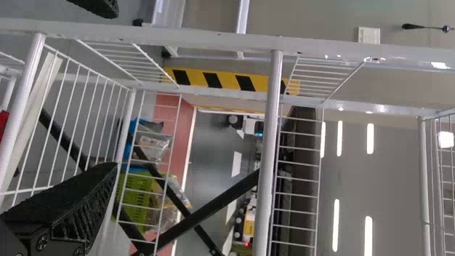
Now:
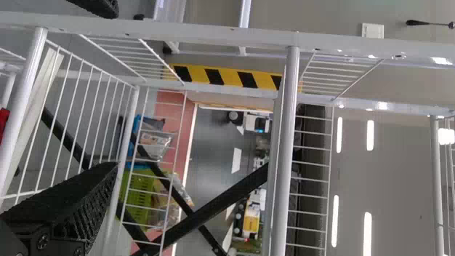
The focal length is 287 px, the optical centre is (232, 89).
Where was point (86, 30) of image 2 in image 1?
[83, 35]
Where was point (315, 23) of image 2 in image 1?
[313, 27]
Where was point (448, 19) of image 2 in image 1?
[443, 22]
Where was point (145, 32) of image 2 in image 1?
[139, 37]
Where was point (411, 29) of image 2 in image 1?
[407, 33]
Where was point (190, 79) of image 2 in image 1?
[189, 83]
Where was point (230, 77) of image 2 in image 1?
[228, 80]
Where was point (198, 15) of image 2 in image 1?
[197, 20]
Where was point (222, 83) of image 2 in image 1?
[220, 86]
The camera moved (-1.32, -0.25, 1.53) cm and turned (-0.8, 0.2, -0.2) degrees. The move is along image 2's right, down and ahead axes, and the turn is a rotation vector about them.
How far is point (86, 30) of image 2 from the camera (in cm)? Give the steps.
In image 1: (83, 35)
Lens distortion: small
With the camera's turn undone = (83, 35) rotated by (0.8, -0.2, 0.2) degrees = (82, 30)
Shift in x = 82 - 86 = -4 px, too small to triangulate
Depth: about 31.2 cm
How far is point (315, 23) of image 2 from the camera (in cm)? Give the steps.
In image 1: (313, 27)
Lens distortion: small
With the camera's turn undone = (313, 27) rotated by (0.8, -0.2, 0.2) degrees = (312, 23)
Shift in x = 312 - 315 = -3 px, too small to triangulate
Depth: about 162.5 cm
